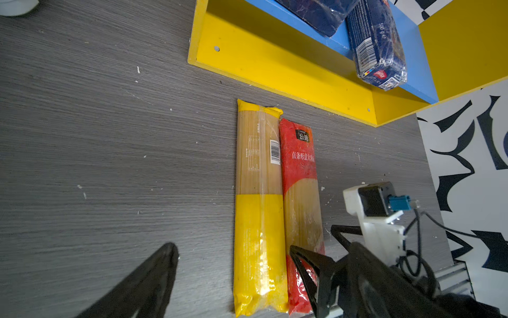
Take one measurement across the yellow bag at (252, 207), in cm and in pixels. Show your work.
Physical size ~ 7.4 cm
Endpoints: (235, 208), (282, 206)
Size in pixels = sqrt((282 - 235)**2 + (208 - 206)**2) = 47 px
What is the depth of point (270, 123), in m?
0.308
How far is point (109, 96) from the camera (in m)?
0.232
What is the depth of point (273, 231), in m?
0.263
